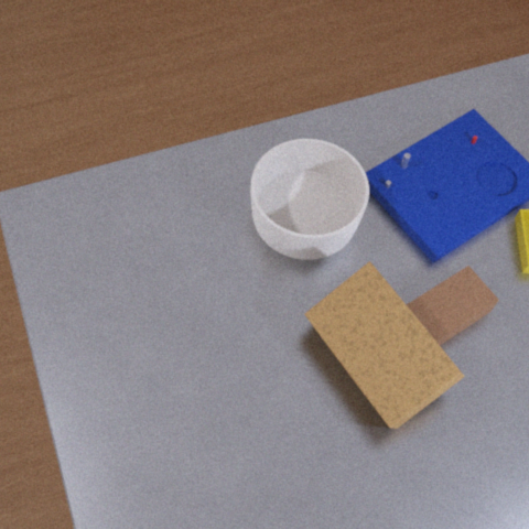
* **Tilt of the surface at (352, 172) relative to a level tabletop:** 87°
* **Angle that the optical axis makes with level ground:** 62°
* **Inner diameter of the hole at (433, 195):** 0.5 inches
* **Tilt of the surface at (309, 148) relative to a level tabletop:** 88°
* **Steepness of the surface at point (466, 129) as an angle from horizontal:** 0°
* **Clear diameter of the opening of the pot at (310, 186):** 4.8 inches
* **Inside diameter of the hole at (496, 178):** 1.9 inches
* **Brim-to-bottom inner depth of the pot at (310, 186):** 2.0 inches
